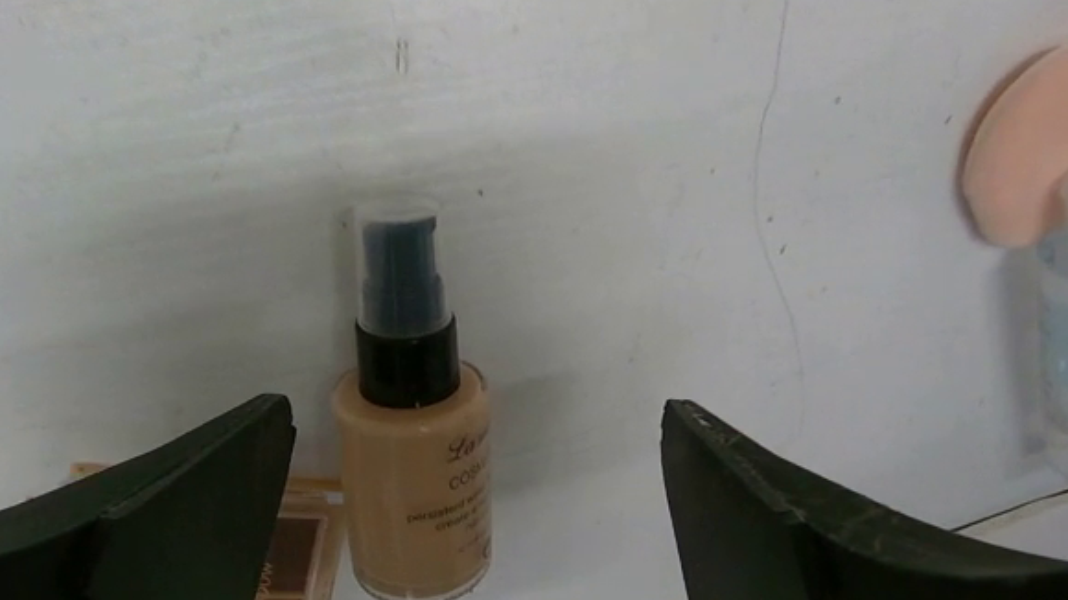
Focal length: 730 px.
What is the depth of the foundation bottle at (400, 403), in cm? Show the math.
True span ≈ 3.4 cm
Edges: (336, 411), (486, 394)
Apparent span = √((486 - 336)² + (411 - 394)²) = 151 px
Depth = focal length · true span / apparent span = 730 · 3.4 / 151 = 16.4 cm
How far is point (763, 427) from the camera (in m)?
0.227
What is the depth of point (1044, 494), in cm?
28.2
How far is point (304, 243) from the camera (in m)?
0.166
